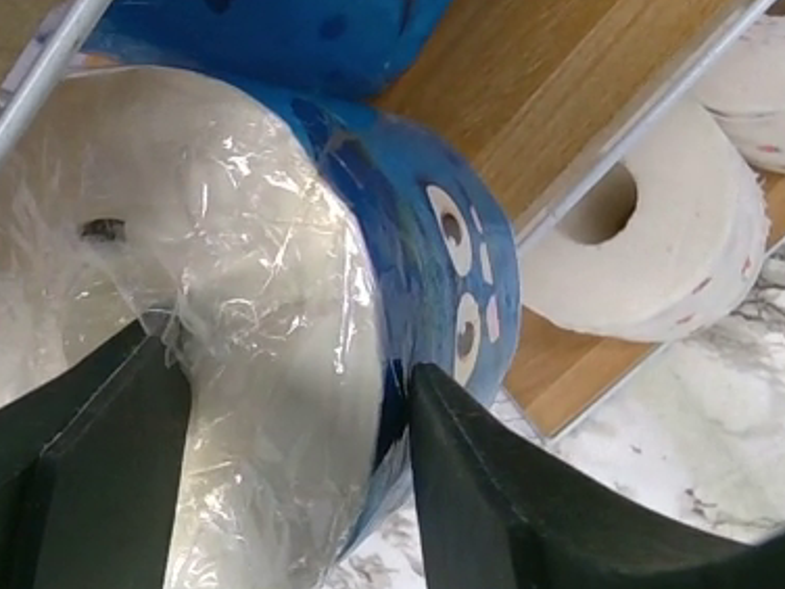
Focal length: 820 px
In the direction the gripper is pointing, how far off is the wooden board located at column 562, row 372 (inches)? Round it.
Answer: 7 inches
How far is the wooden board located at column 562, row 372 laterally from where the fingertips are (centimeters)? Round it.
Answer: right: 14 centimeters
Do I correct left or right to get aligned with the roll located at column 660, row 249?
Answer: right
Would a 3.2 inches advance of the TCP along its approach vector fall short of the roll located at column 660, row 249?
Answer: yep
